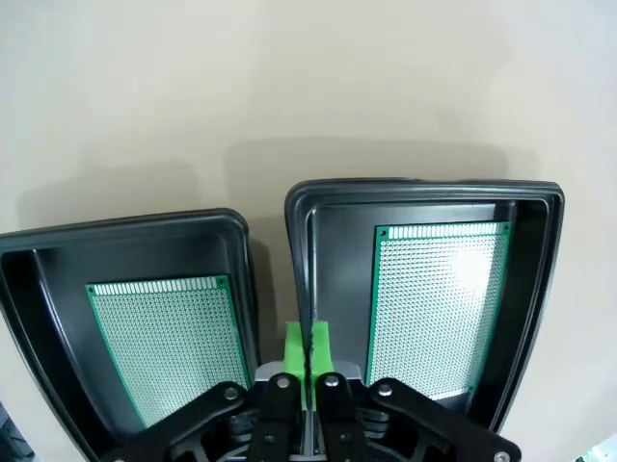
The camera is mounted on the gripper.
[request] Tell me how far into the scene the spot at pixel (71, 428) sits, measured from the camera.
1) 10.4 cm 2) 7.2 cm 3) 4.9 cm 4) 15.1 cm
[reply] 4
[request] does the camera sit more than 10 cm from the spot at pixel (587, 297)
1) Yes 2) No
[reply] 1
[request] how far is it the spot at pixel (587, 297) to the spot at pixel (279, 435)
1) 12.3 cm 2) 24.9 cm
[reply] 2
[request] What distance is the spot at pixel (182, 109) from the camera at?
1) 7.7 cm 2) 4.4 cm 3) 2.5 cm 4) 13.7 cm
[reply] 4
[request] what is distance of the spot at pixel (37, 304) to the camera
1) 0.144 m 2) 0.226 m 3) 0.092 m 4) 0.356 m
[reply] 1
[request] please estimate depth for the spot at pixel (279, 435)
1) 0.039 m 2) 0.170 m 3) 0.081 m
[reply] 3
